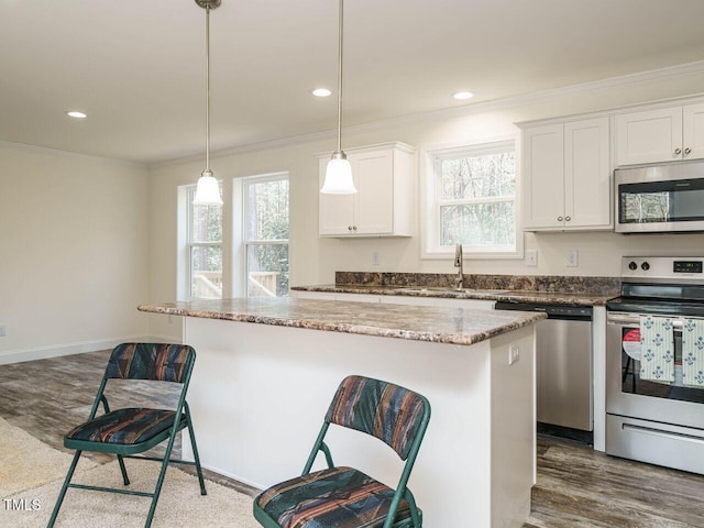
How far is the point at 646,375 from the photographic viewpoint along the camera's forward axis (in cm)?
287

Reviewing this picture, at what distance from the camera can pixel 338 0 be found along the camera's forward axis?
256cm

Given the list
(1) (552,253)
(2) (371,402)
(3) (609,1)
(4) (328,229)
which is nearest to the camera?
(2) (371,402)

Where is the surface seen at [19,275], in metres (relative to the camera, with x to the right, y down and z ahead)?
(-3.75, 0.13, 5.72)

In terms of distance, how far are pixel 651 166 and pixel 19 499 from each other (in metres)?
3.97

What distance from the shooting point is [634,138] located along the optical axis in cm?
327

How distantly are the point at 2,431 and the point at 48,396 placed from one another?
36.4 inches

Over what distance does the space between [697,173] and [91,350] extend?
21.2 ft

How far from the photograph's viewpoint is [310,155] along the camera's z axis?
17.4 ft

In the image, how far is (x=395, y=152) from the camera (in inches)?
172

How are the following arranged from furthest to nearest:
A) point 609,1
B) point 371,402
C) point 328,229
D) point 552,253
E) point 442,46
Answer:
point 328,229, point 552,253, point 442,46, point 609,1, point 371,402

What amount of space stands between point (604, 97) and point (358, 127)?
2184mm

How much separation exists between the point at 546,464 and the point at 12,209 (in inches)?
231

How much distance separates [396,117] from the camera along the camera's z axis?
4.66 meters

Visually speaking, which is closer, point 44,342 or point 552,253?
point 552,253

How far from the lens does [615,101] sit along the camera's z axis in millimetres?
3631

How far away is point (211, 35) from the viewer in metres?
2.96

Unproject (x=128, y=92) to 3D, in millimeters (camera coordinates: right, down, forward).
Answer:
(-1749, -1336, 3969)

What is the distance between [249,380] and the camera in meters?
2.58

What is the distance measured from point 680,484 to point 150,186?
6650 millimetres

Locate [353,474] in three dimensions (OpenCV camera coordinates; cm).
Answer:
(1, 71, 170)

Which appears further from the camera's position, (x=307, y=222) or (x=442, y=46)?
(x=307, y=222)

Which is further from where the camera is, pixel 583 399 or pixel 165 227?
pixel 165 227
